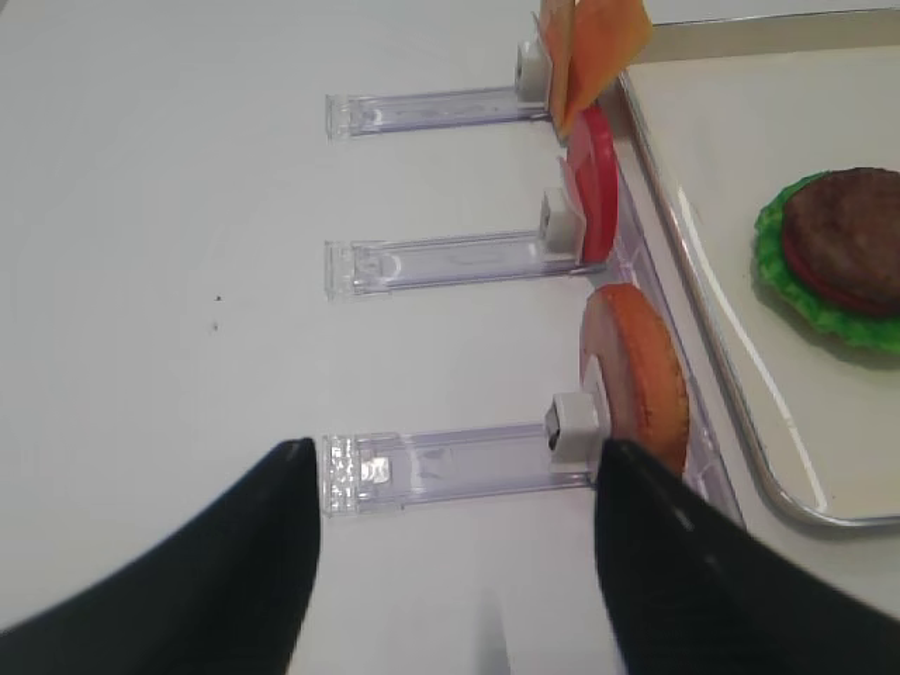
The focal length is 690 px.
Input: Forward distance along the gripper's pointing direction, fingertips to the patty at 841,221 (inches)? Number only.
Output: 9.6
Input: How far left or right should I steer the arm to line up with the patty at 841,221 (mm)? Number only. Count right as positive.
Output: 202
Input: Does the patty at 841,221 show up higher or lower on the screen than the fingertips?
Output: higher
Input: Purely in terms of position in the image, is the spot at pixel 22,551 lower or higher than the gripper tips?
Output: lower
